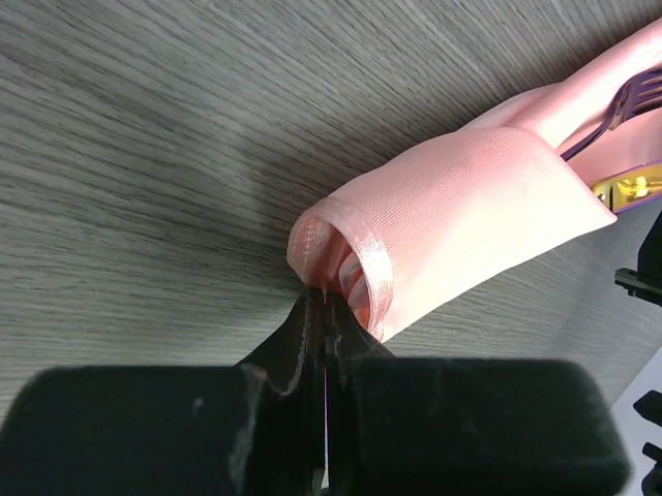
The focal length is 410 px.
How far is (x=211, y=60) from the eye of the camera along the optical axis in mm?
98

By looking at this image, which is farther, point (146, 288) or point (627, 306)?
point (627, 306)

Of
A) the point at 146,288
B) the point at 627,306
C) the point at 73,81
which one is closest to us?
the point at 73,81

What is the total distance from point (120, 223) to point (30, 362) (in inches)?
1.82

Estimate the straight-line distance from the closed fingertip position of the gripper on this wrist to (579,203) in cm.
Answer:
11.0

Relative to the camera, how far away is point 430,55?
132 millimetres

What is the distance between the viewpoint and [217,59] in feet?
0.32

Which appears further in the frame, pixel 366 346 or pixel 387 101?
pixel 387 101

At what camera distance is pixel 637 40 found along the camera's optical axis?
171mm

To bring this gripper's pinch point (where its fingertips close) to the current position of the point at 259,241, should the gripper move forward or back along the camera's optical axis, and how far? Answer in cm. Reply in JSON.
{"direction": "back", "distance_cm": 1.9}

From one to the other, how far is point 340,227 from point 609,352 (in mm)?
493

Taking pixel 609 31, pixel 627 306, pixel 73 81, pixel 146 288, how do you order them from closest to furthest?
1. pixel 73 81
2. pixel 146 288
3. pixel 609 31
4. pixel 627 306

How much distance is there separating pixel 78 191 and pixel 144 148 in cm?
1.8

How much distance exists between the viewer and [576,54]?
172mm

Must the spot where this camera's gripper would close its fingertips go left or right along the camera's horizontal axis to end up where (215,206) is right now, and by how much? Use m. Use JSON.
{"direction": "left", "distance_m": 0.030}

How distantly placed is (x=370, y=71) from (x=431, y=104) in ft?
0.10

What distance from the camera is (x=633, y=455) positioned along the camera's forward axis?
673 mm

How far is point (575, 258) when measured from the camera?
27.9cm

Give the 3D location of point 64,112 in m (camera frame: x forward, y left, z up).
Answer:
(0.087, 0.058, 0.030)

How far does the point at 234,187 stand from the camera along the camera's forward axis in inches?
4.60

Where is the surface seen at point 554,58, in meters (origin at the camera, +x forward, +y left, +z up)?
(0.166, -0.092, 0.079)

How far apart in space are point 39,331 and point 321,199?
85 mm

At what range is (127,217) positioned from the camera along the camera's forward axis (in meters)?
0.10

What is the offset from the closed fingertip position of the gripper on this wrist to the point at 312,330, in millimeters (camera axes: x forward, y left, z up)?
(-45, 2, -2)

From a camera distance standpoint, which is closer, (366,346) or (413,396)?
(413,396)

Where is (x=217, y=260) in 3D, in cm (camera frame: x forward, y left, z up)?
(12.5, 3.5, -0.3)

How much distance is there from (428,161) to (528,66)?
7.0 centimetres
